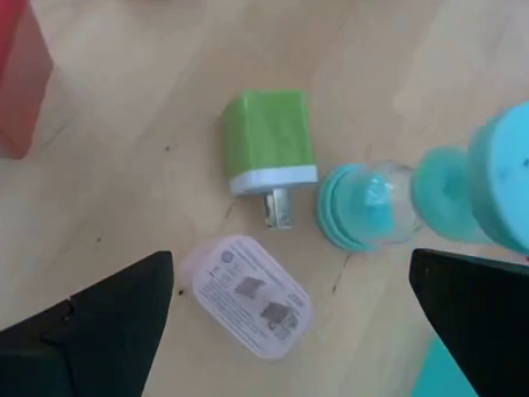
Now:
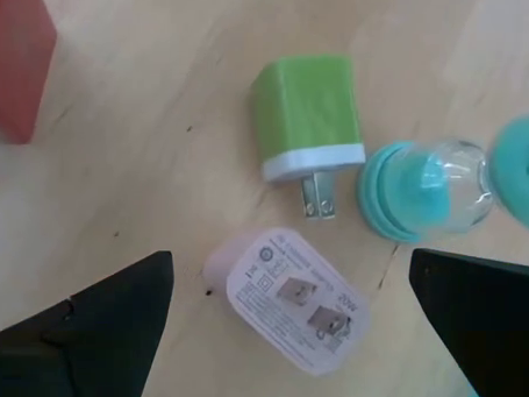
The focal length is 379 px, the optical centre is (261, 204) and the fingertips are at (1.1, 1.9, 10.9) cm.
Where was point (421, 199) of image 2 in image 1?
[367, 214]
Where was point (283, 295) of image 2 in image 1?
[240, 291]
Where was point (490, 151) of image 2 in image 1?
[413, 175]
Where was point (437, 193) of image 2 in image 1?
[381, 209]
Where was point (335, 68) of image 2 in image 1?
[293, 101]
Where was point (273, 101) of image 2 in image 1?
[239, 128]
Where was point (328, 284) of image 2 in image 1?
[279, 283]
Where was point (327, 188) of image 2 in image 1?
[285, 202]
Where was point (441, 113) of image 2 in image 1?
[390, 138]
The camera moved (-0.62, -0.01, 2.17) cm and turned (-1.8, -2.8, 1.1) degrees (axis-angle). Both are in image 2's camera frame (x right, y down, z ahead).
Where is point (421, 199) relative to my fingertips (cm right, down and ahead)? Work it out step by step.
Same point in image 1: (367, 214)
Lens distortion: small
With the camera's turn undone = (367, 214) rotated by (1.8, 2.8, -1.1) degrees = (387, 200)
Shift in x = 387 - 421 = -34 px
Pixels from centre = 387 - 261 = 126 px
Depth = (focal length * move right - pixels from centre * move ahead) / shift = (379 * (-0.62) - 126 * 2.17) / (-34) = (-234.98 - 273.42) / (-34) = -508.4 / (-34) = 15.0 cm
Right of the camera = (x - centre x) * depth / focal length = (421 - 261) * 15.0 / 379 = 6.3 cm
Down from the camera = (y - centre y) * depth / focal length = (199 - 204) * 15.0 / 379 = -0.2 cm
Offset = (right, down, depth) - fingertips = (6.3, -0.2, 15.0) - (1.1, 1.9, 10.9) = (5.2, -2.1, 4.1) cm
Between the fingers? no
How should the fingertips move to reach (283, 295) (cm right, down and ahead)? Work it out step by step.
Same point in image 1: (240, 291)
Lens distortion: small
With the camera's turn undone = (240, 291) rotated by (1.8, 2.8, -1.1) degrees = (260, 279)
Shift in x = 260 - 283 = -23 px
Pixels from centre = 260 - 261 = -1 px
Depth = (focal length * move right - pixels from centre * move ahead) / shift = (379 * (-0.62) - (-1) * 2.17) / (-23) = (-234.98 - (-2.17)) / (-23) = -232.81 / (-23) = 10.1 cm
Right of the camera = (x - centre x) * depth / focal length = (283 - 261) * 10.1 / 379 = 0.6 cm
Down from the camera = (y - centre y) * depth / focal length = (295 - 204) * 10.1 / 379 = 2.4 cm
Offset = (right, down, depth) - fingertips = (0.6, 2.4, 10.1) - (1.1, 1.9, 10.9) = (-0.5, 0.5, -0.8) cm
Between the fingers? yes
